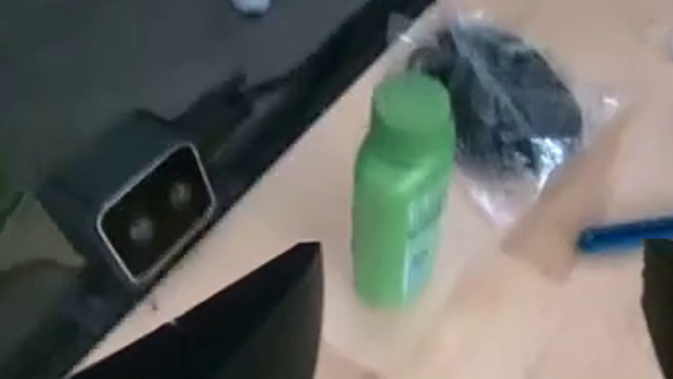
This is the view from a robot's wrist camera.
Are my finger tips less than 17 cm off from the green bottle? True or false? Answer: True.
